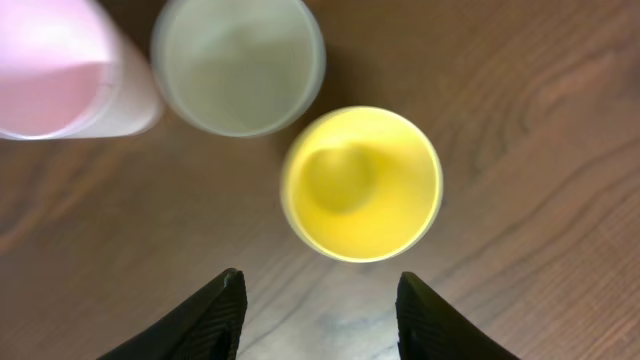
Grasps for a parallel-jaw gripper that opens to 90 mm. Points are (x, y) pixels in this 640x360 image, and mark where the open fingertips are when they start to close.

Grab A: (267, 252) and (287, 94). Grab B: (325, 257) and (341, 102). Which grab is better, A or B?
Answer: B

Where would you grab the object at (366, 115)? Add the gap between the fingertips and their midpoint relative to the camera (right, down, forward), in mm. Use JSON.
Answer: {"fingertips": [[315, 253], [375, 106]], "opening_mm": 90, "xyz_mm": [16, 1, 184]}

